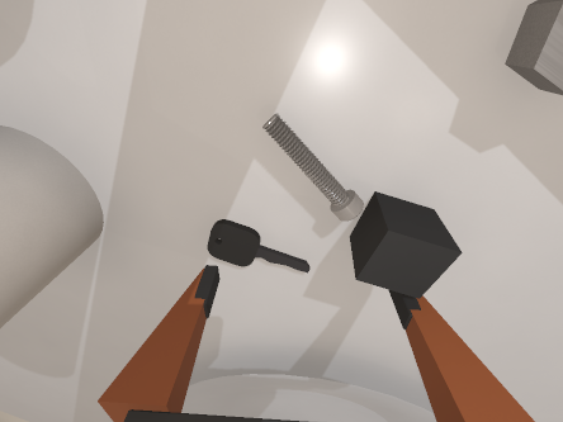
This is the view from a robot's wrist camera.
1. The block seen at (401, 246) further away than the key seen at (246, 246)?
No.
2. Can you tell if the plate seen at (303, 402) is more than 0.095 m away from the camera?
Yes.
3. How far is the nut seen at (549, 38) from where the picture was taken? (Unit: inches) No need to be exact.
Roughly 3 in.
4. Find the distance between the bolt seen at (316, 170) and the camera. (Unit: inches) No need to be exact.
Roughly 4 in.
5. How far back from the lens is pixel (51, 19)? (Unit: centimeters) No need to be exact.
Roughly 9 cm.
